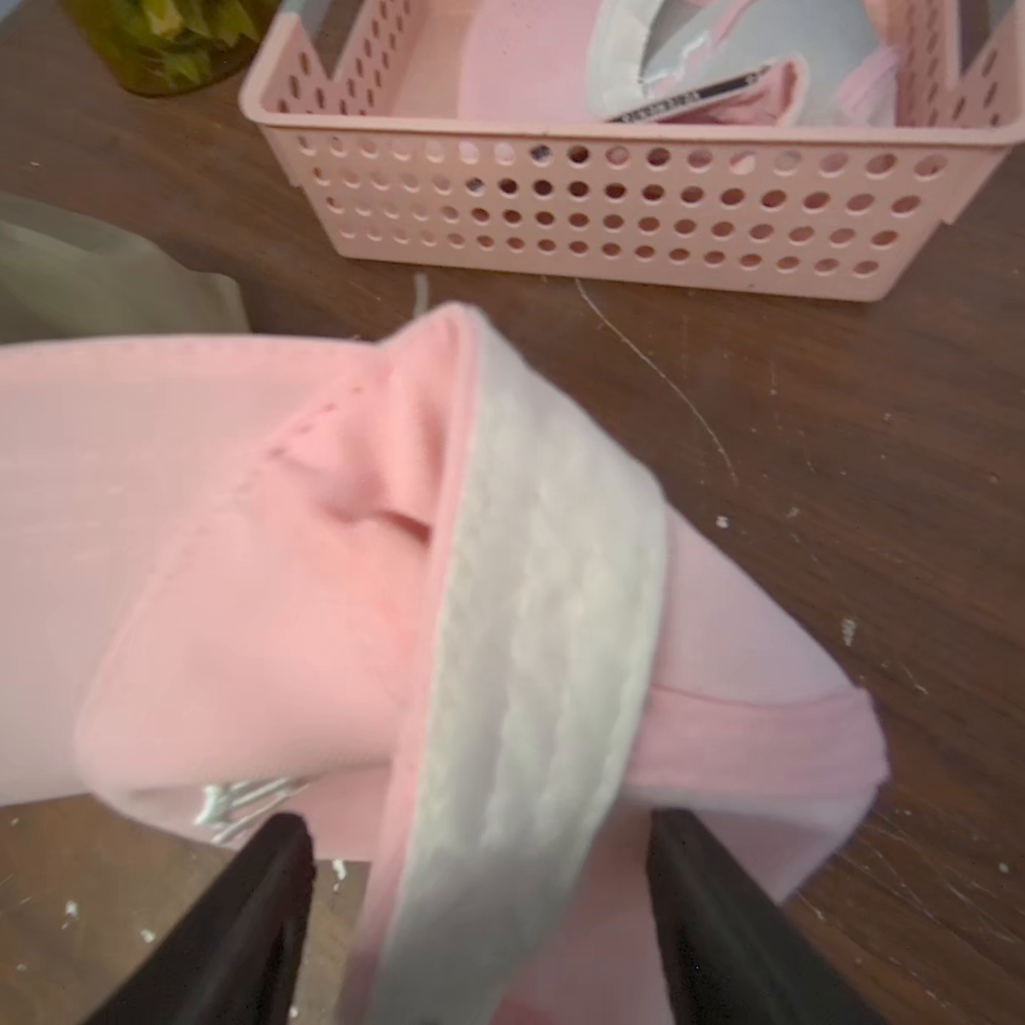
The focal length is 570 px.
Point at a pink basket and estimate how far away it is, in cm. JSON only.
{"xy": [796, 211], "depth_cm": 21.9}
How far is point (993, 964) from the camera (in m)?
0.179
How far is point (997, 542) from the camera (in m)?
0.222
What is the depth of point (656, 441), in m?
0.258
